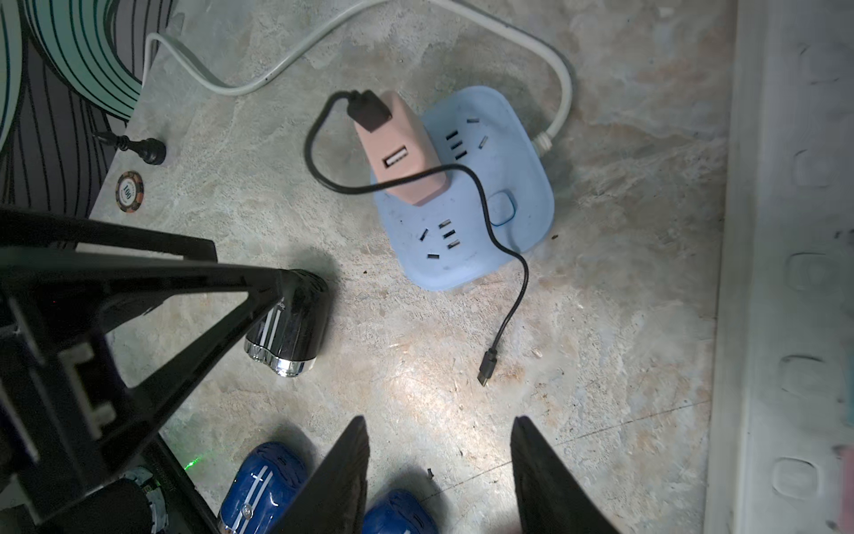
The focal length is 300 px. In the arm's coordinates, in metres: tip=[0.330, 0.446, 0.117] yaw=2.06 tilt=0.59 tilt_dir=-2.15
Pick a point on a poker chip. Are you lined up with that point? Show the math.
Poker chip: pixel (129, 188)
Spot straight below the gripper: (485, 357)
Error right in the image ≈ -0.381 m
Error up in the image ≈ 0.136 m
Image right, in the arm's axes = (cos(yaw), sin(yaw)) = (cos(2.06), sin(2.06)) = (-0.470, 0.883)
Image up, in the arm's axes = (-sin(yaw), cos(yaw)) = (-0.883, -0.470)
Move = error right × image right + error up × image up = -0.381 × (-0.470, 0.883) + 0.136 × (-0.883, -0.470) = (0.059, -0.400) m
Goal = tip + move = (0.330, 0.446) + (0.059, -0.400) = (0.389, 0.046) m
Distance to move = √(0.059² + (-0.400)²) = 0.404 m
Lined up (within 0.02 m)? 0.404 ≥ 0.02, so no
